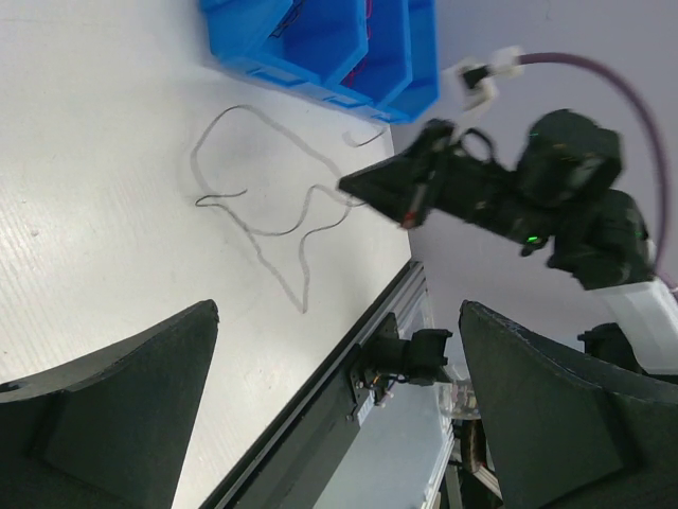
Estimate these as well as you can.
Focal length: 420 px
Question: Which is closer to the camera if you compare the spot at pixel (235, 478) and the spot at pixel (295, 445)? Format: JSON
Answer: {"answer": "spot at pixel (235, 478)"}

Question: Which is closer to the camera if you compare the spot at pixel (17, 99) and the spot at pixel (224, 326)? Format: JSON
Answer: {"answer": "spot at pixel (17, 99)"}

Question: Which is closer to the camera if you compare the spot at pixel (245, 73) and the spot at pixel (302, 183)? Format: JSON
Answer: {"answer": "spot at pixel (245, 73)"}

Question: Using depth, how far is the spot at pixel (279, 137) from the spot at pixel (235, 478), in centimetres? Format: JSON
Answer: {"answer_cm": 40.9}

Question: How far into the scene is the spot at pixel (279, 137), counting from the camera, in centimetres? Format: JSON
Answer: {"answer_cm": 53.0}

